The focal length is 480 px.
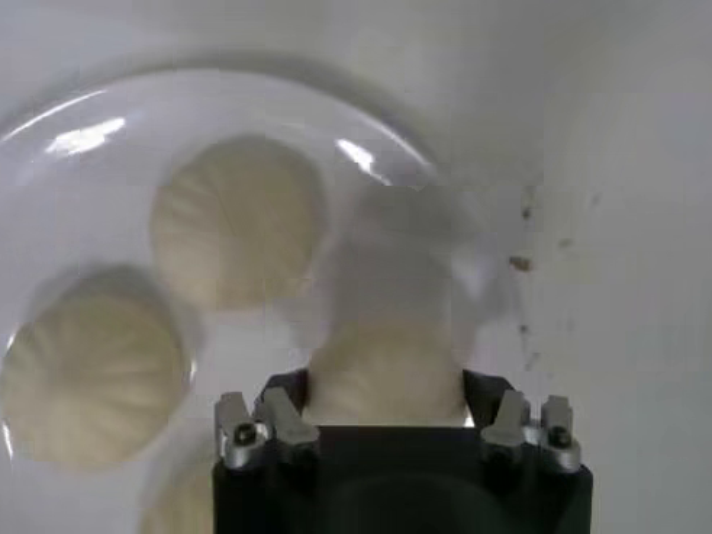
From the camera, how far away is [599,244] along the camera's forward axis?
13.55 inches

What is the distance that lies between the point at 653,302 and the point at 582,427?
10.7cm

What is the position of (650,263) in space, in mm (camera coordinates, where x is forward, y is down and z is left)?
(348, -3, -220)

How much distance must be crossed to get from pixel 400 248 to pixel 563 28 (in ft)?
0.663

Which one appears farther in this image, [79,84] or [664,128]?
[664,128]

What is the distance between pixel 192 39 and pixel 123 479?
10.48 inches

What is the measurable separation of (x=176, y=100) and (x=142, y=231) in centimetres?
7.9

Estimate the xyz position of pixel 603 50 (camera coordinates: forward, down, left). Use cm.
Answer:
(34.3, -15.9, -18.2)

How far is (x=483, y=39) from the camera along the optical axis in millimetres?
326

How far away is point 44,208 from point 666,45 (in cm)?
43.7

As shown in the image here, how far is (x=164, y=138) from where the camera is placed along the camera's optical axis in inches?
10.98

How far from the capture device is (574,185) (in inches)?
13.40

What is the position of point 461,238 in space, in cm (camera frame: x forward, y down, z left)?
(31.6, -1.9, -7.1)

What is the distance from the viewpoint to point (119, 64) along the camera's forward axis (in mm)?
285

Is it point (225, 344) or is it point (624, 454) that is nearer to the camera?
point (225, 344)

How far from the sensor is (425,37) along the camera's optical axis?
0.318m

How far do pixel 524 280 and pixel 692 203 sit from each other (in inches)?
5.78

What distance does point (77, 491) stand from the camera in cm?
27.4

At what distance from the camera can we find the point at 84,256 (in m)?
0.273

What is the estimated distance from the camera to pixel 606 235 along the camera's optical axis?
34.5 cm

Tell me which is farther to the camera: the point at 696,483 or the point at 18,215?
the point at 696,483
